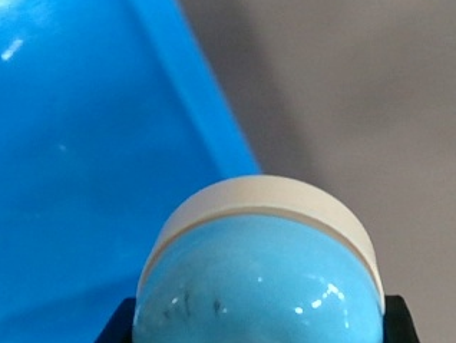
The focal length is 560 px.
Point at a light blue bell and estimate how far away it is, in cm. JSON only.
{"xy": [260, 332], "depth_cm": 11.3}
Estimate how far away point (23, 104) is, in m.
0.25
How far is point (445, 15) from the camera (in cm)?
23.3
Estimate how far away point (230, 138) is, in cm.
21.9
